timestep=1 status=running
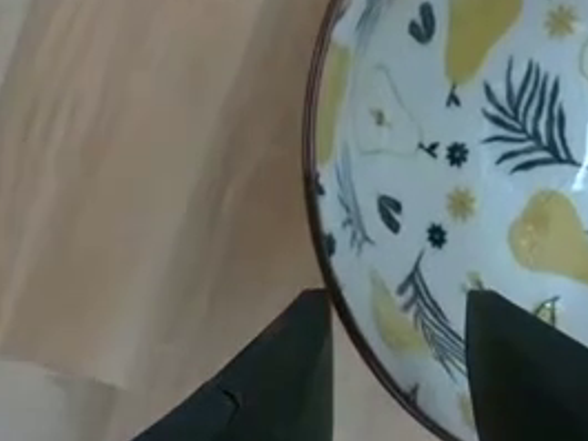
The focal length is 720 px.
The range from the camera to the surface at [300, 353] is three inches.
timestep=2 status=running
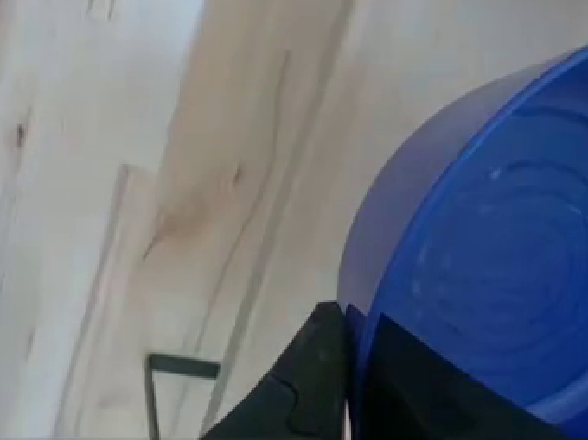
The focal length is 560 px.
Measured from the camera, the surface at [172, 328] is thirteen inches away.
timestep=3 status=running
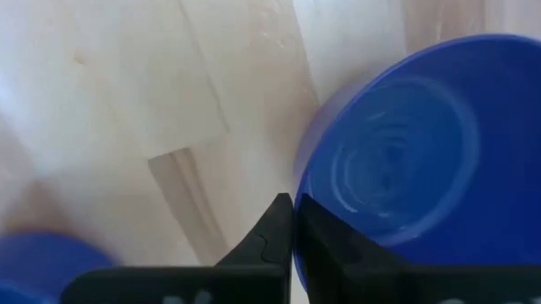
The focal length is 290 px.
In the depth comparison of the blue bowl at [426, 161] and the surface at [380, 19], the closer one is the surface at [380, 19].
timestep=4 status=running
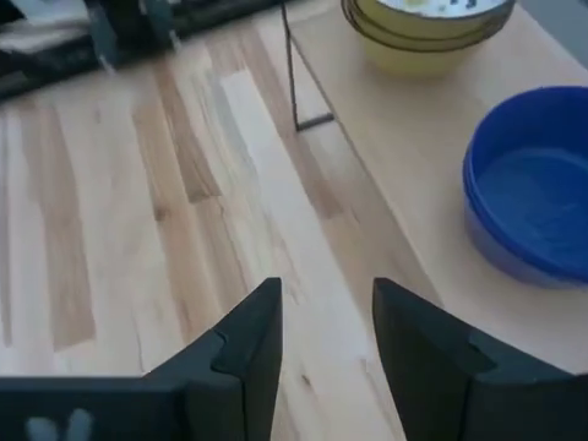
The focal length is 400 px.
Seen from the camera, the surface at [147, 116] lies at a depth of twenty-one inches.
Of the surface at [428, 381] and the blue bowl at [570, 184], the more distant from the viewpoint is the blue bowl at [570, 184].
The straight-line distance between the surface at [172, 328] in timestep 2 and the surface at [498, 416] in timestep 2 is twelve inches.
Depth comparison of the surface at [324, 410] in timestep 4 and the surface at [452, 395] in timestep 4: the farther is the surface at [324, 410] in timestep 4.
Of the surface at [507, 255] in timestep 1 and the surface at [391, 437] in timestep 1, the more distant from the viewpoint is the surface at [391, 437] in timestep 1.
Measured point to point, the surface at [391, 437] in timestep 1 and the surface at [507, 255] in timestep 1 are two inches apart.
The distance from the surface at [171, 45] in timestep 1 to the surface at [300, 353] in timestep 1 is three inches.
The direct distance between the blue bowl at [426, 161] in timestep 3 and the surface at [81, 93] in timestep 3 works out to six inches.
